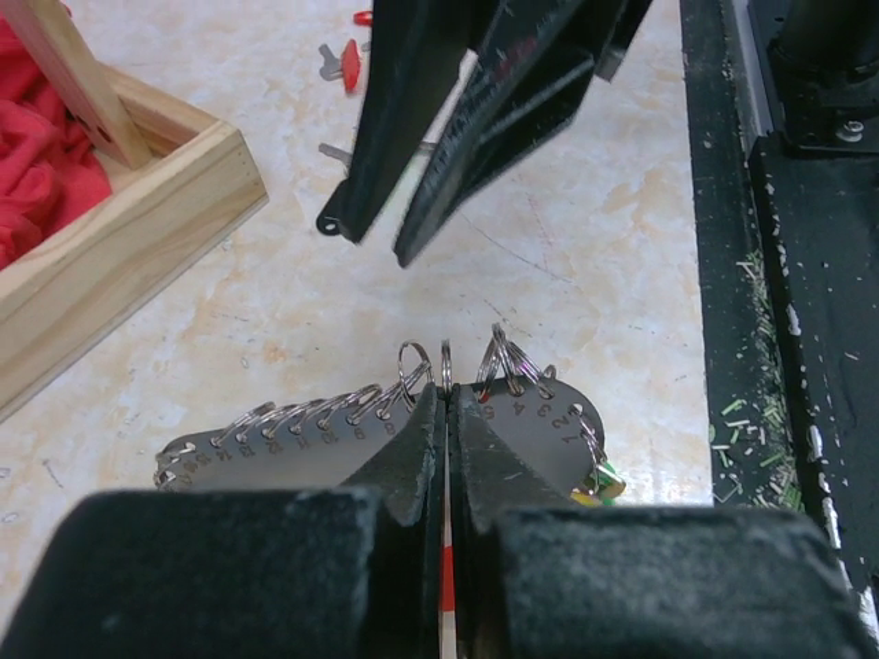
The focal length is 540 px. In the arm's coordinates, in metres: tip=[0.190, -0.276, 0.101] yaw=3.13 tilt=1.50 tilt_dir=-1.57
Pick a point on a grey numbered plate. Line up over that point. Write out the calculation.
Grey numbered plate: at (539, 426)
Spot straight below the gripper: (478, 503)
Error right in the picture ≈ 0.024 m
Error up in the picture ≈ -0.001 m
Picture right, in the arm's axes = (cos(yaw), sin(yaw)) = (cos(3.13), sin(3.13)) = (-1.000, 0.012)
Picture up, in the arm's axes = (-sin(yaw), cos(yaw)) = (-0.012, -1.000)
Move = error right · picture right + error up · picture up = 0.024 · (-1.000, 0.012) + (-0.001) · (-0.012, -1.000) = (-0.024, 0.001) m
Target = tip + move = (0.190, -0.276) + (-0.024, 0.001) = (0.166, -0.275) m
Length of the move = √((-0.024)² + 0.001²) = 0.024 m
Lined up to begin with (within 0.02 m)? 0.024 ≥ 0.02, so no
